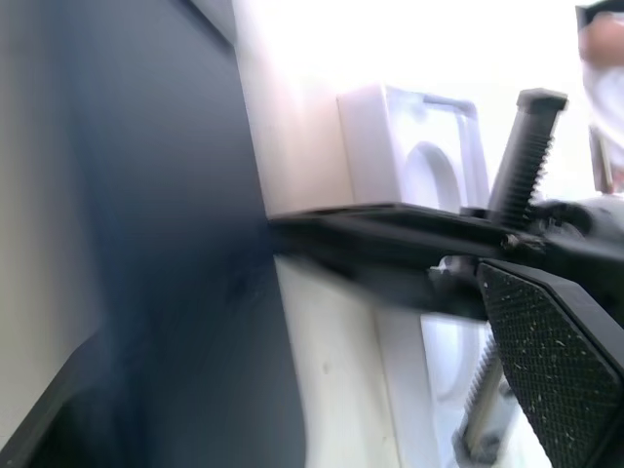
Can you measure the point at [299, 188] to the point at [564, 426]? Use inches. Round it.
4
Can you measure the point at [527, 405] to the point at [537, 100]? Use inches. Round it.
4
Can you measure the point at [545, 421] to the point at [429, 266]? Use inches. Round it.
2
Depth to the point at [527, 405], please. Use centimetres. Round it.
8
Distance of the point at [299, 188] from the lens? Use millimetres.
137
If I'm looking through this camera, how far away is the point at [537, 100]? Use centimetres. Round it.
13
